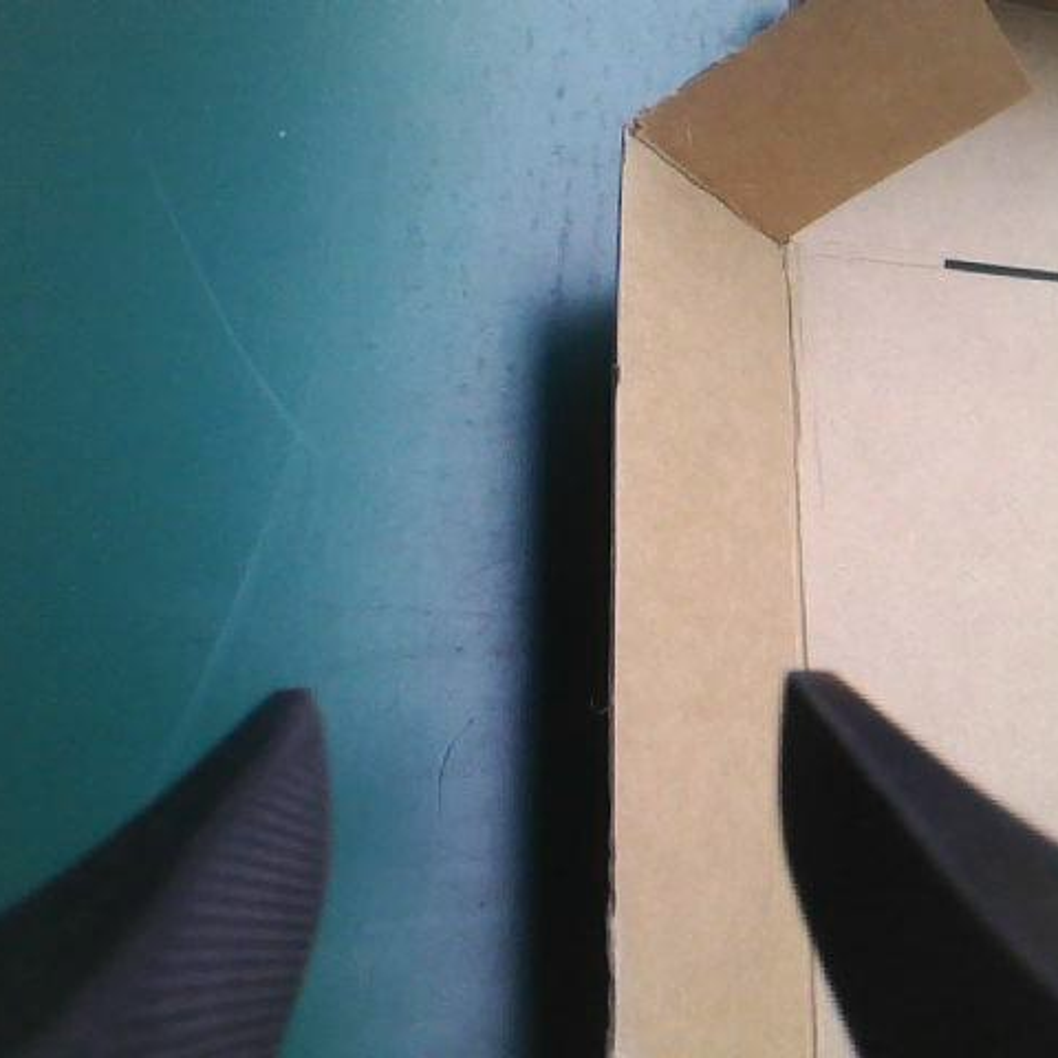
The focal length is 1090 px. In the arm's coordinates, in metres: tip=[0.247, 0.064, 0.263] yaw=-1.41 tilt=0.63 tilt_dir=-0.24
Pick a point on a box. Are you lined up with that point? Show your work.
Box: pixel (935, 461)
Going straight down, the gripper lands at: (365, 733)
Error right in the image ≈ 0.189 m
Error up in the image ≈ 0.082 m
Image right, in the arm's axes = (cos(yaw), sin(yaw)) = (cos(-1.41), sin(-1.41)) = (0.160, -0.987)
Image up, in the arm's axes = (-sin(yaw), cos(yaw)) = (0.987, 0.160)
Move = error right * image right + error up * image up = 0.189 * (0.160, -0.987) + 0.082 * (0.987, 0.160) = (0.111, -0.173) m
New position = tip + move = (0.247, 0.064) + (0.111, -0.173) = (0.358, -0.109) m
Distance to move = sqrt(0.111^2 + (-0.173)^2) = 0.206 m
Lined up (within 0.02 m)? 0.206 >= 0.02, so no
